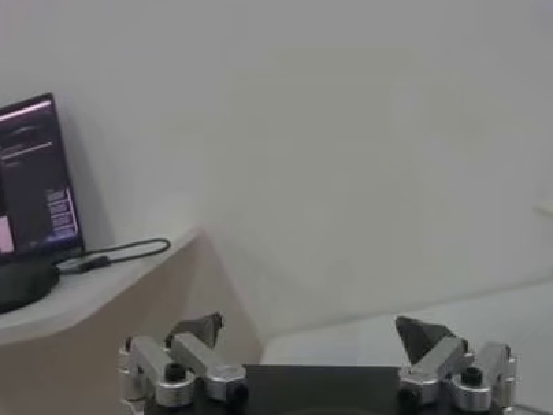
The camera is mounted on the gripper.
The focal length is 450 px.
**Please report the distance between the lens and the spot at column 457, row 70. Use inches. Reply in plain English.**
From the viewpoint of this photo, the spot at column 457, row 70 is 24.0 in away.

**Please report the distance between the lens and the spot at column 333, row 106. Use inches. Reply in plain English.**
From the viewpoint of this photo, the spot at column 333, row 106 is 25.7 in away.

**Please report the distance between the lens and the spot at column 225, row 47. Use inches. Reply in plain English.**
From the viewpoint of this photo, the spot at column 225, row 47 is 26.3 in away.

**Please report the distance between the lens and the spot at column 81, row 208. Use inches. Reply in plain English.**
From the viewpoint of this photo, the spot at column 81, row 208 is 30.0 in away.

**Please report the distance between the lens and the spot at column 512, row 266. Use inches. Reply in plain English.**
From the viewpoint of this photo, the spot at column 512, row 266 is 25.1 in away.

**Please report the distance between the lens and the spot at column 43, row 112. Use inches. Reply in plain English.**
From the viewpoint of this photo, the spot at column 43, row 112 is 28.2 in away.

